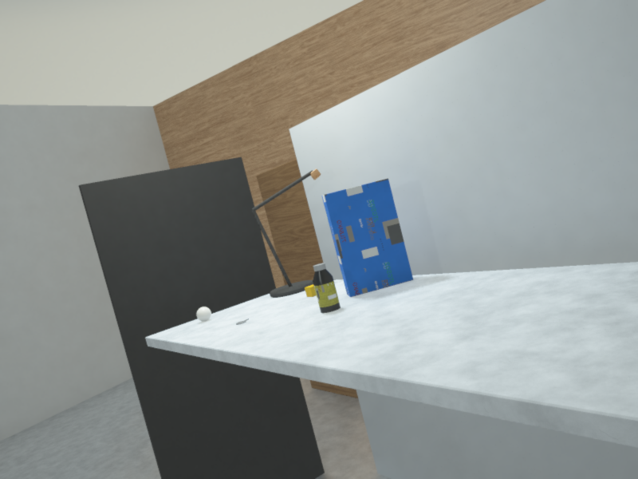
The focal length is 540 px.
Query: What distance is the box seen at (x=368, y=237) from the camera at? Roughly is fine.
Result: ~1.4 m
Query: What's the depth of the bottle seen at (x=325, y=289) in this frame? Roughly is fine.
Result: ~1.3 m
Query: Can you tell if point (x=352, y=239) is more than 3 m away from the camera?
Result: no
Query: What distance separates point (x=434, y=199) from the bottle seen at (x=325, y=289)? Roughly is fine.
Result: ~0.5 m
